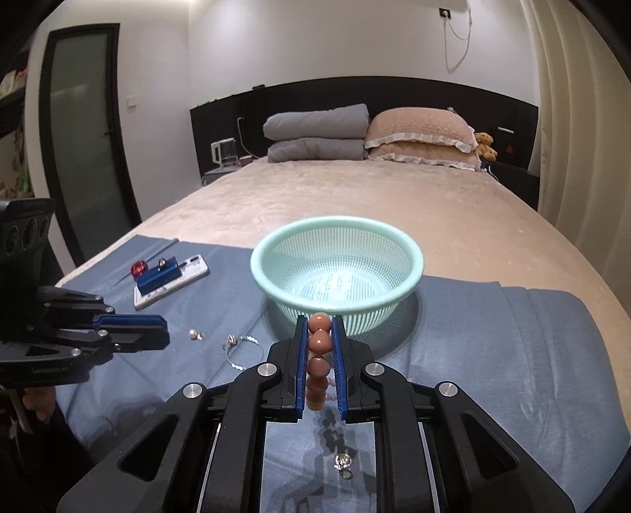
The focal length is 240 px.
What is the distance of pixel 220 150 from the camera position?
1591 mm

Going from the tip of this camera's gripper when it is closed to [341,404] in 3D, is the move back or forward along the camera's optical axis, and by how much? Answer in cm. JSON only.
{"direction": "back", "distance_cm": 6.2}

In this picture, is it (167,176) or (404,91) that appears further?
(167,176)

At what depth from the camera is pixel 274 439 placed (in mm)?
173

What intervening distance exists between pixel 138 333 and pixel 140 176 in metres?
1.936

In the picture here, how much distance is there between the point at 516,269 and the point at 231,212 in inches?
27.64

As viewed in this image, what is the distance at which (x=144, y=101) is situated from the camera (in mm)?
1241

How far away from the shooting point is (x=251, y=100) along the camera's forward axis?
1.581m

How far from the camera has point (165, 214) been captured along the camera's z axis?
0.753m

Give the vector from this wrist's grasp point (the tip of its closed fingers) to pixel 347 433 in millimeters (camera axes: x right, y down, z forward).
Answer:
(27, 113, 45)

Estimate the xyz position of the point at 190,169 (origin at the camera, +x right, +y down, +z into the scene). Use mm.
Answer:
(-1165, -870, 1946)

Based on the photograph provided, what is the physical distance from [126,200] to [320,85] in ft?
5.384

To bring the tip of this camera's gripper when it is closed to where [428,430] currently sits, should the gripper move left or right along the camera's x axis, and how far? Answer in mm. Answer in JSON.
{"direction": "right", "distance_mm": 36}

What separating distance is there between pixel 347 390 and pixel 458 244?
449mm

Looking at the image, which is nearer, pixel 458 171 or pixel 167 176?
pixel 458 171

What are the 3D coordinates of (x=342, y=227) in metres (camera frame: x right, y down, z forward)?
(0.042, -0.055, 0.370)

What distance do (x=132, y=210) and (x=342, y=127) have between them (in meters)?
1.587

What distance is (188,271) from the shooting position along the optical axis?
15.64 inches

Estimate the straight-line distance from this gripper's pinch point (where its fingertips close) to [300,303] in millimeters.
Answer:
86

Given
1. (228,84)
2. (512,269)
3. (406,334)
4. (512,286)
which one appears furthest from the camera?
(228,84)

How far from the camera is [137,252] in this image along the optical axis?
1.651ft

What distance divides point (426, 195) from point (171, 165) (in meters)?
2.001

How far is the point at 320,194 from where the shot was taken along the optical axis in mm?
712

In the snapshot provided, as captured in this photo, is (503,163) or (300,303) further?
(503,163)

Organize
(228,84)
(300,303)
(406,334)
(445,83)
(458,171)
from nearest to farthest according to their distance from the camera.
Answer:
(300,303) → (406,334) → (458,171) → (445,83) → (228,84)

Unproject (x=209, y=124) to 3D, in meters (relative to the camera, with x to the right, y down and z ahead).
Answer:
(-0.946, -1.239, 1.776)

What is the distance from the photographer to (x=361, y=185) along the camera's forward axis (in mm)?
785
